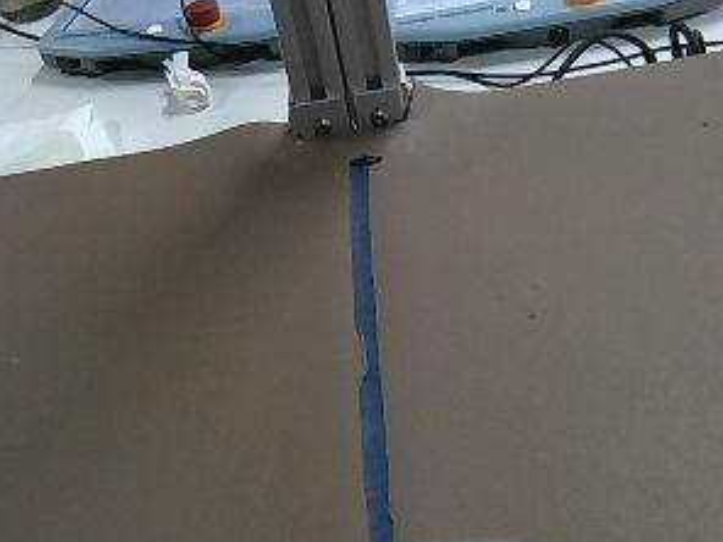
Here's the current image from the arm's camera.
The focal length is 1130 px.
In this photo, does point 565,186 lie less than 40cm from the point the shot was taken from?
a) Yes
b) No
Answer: b)
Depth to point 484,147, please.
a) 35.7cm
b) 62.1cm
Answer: b)
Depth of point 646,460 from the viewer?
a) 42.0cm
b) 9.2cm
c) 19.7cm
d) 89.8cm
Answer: a)
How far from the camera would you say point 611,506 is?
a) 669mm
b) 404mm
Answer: b)
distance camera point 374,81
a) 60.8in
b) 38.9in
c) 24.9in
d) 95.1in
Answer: c)
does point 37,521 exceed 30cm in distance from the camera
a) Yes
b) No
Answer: a)
